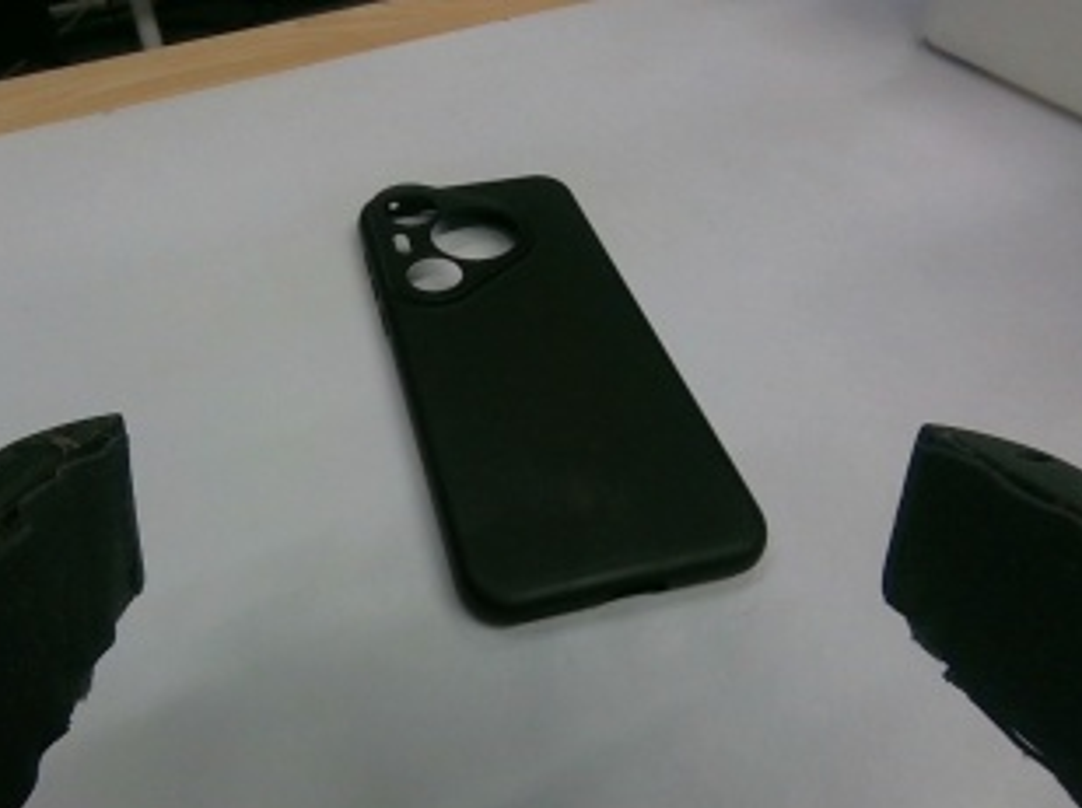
A gripper closing on the black phone case needs an opening of about 7.5 cm.
